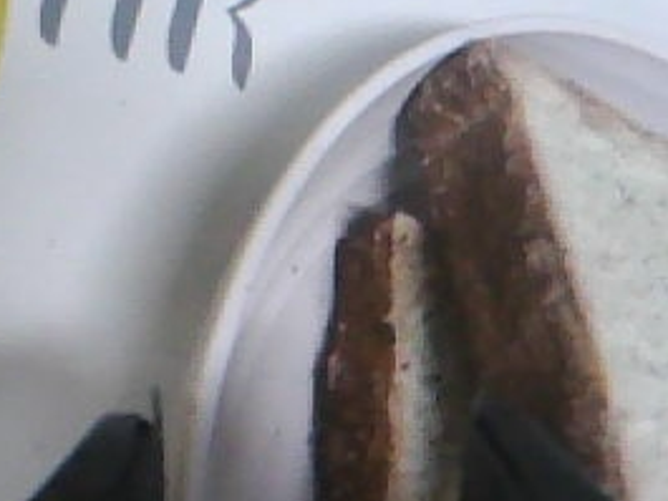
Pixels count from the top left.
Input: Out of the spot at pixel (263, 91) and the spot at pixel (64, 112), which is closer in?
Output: The spot at pixel (64, 112).
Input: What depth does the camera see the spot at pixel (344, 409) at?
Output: About 0.162 m.
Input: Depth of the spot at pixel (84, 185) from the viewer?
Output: About 0.173 m.
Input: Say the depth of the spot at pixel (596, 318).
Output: About 0.151 m.
